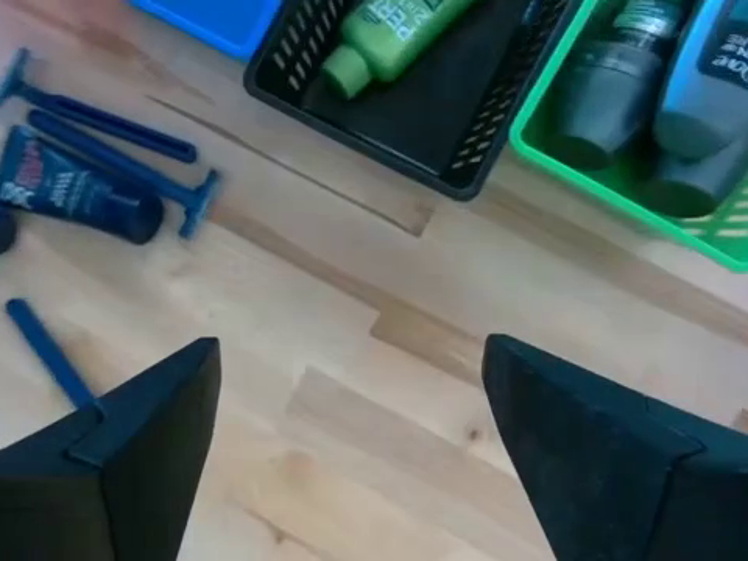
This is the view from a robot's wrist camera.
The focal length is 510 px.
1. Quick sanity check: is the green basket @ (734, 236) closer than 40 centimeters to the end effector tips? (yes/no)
yes
